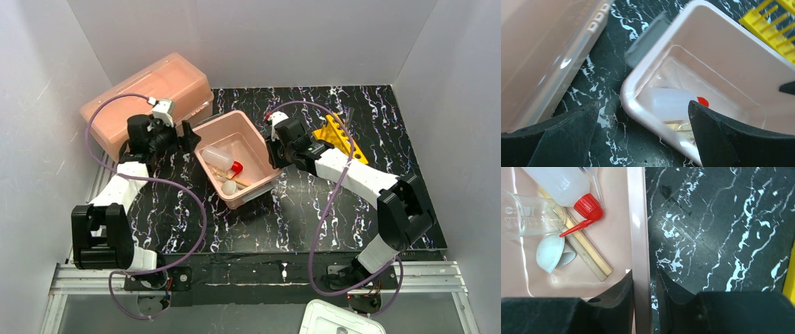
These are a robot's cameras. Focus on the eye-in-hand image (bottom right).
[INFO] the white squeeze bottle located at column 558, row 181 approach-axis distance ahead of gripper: 11.2cm
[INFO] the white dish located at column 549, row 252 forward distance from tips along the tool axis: 5.5cm
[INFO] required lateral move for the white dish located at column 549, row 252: left
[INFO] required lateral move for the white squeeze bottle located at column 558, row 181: left
